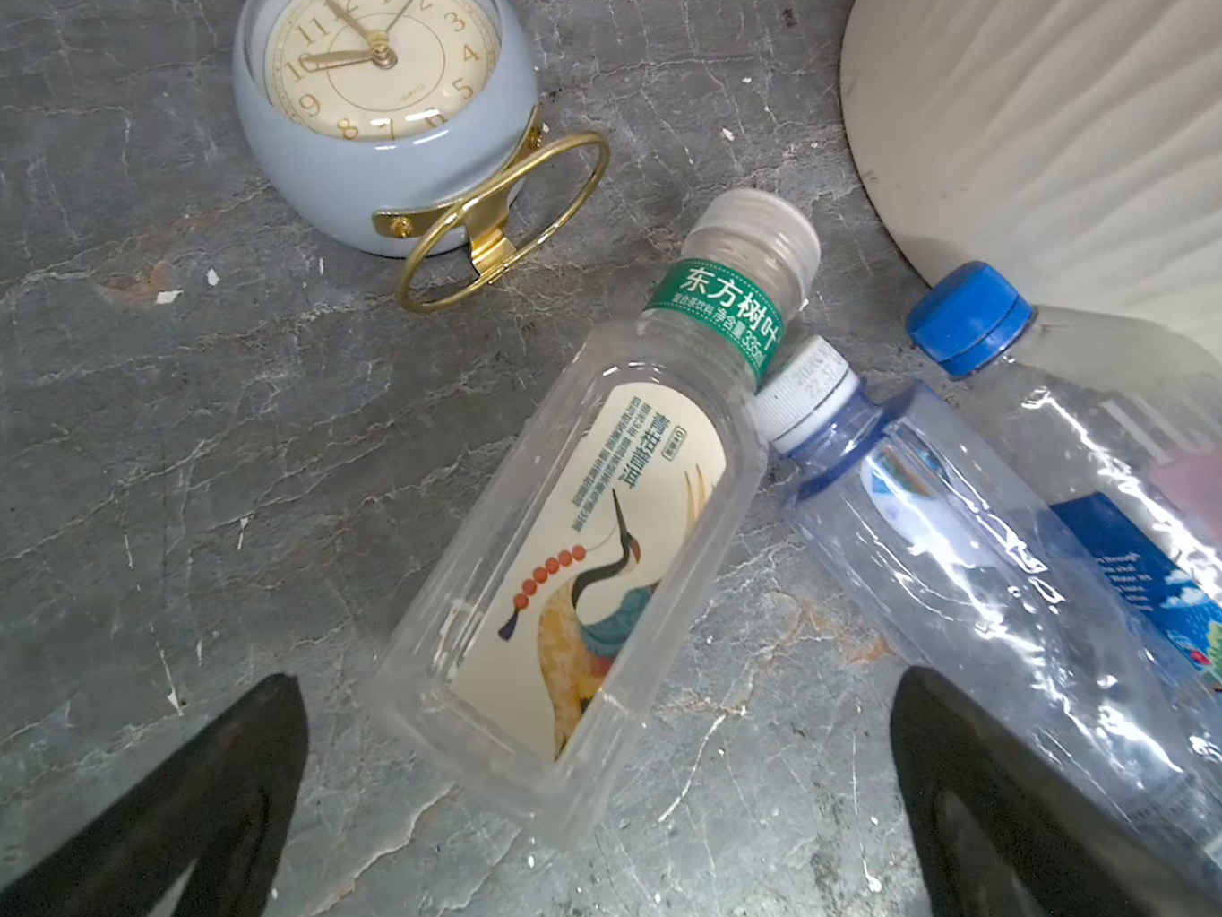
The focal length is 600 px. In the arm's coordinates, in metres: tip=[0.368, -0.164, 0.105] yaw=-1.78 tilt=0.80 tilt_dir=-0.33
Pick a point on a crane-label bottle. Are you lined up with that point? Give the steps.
Crane-label bottle: at (580, 549)
Spot straight below the gripper: (579, 687)
Offset right in the picture ≈ 0.001 m
Offset up in the picture ≈ 0.026 m
Picture right, in the arm's axes = (cos(yaw), sin(yaw)) = (cos(-1.78), sin(-1.78)) = (-0.208, -0.978)
Picture up, in the arm's axes = (-sin(yaw), cos(yaw)) = (0.978, -0.208)
Move = offset right × picture right + offset up × picture up = 0.001 × (-0.208, -0.978) + 0.026 × (0.978, -0.208) = (0.025, -0.006) m
New position = tip + move = (0.368, -0.164) + (0.025, -0.006) = (0.393, -0.170) m
Distance to move = √(0.025² + (-0.006)²) = 0.026 m
Lined up (within 0.02 m)? 0.026 ≥ 0.02, so no
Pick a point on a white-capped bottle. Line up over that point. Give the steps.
White-capped bottle: at (979, 570)
Spot straight below the gripper: (579, 687)
Offset right in the picture ≈ 0.103 m
Offset up in the picture ≈ 0.022 m
Picture right, in the arm's axes = (cos(yaw), sin(yaw)) = (cos(-1.78), sin(-1.78)) = (-0.208, -0.978)
Picture up, in the arm's axes = (-sin(yaw), cos(yaw)) = (0.978, -0.208)
Move = offset right × picture right + offset up × picture up = 0.103 × (-0.208, -0.978) + 0.022 × (0.978, -0.208) = (0.000, -0.105) m
New position = tip + move = (0.368, -0.164) + (0.000, -0.105) = (0.368, -0.269) m
Distance to move = √(0.000² + (-0.105)²) = 0.105 m
Lined up already (within 0.02 m)? 0.105 ≥ 0.02, so no
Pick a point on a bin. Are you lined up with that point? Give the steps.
Bin: at (1138, 95)
Spot straight below the gripper: (579, 687)
Offset right in the picture ≈ 0.130 m
Offset up in the picture ≈ 0.121 m
Picture right, in the arm's axes = (cos(yaw), sin(yaw)) = (cos(-1.78), sin(-1.78)) = (-0.208, -0.978)
Picture up, in the arm's axes = (-sin(yaw), cos(yaw)) = (0.978, -0.208)
Move = offset right × picture right + offset up × picture up = 0.130 × (-0.208, -0.978) + 0.121 × (0.978, -0.208) = (0.091, -0.152) m
New position = tip + move = (0.368, -0.164) + (0.091, -0.152) = (0.459, -0.316) m
Distance to move = √(0.091² + (-0.152)²) = 0.177 m
Lined up (within 0.02 m)? 0.177 ≥ 0.02, so no
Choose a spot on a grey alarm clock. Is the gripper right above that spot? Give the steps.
Grey alarm clock: at (383, 95)
Spot straight below the gripper: (579, 687)
Offset right in the picture ≈ -0.053 m
Offset up in the picture ≈ 0.138 m
Picture right, in the arm's axes = (cos(yaw), sin(yaw)) = (cos(-1.78), sin(-1.78)) = (-0.208, -0.978)
Picture up, in the arm's axes = (-sin(yaw), cos(yaw)) = (0.978, -0.208)
Move = offset right × picture right + offset up × picture up = -0.053 × (-0.208, -0.978) + 0.138 × (0.978, -0.208) = (0.146, 0.023) m
New position = tip + move = (0.368, -0.164) + (0.146, 0.023) = (0.514, -0.141) m
Distance to move = √(0.146² + 0.023²) = 0.148 m
Lined up (within 0.02 m)? 0.148 ≥ 0.02, so no
